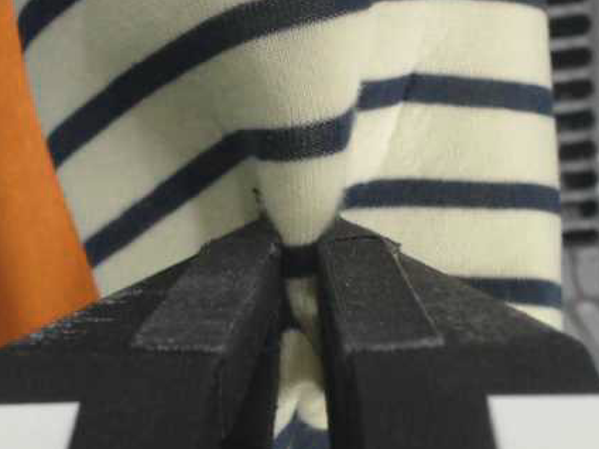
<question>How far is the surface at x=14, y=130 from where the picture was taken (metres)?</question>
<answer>0.316 metres</answer>
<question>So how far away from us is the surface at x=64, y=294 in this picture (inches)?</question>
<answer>13.2 inches</answer>
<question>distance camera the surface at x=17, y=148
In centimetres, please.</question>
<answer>31.8 centimetres</answer>
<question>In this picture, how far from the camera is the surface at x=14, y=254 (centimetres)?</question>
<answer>32.8 centimetres</answer>
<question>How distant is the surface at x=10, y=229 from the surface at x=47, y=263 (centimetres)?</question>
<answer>1.8 centimetres</answer>
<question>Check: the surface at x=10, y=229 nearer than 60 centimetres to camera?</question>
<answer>Yes</answer>
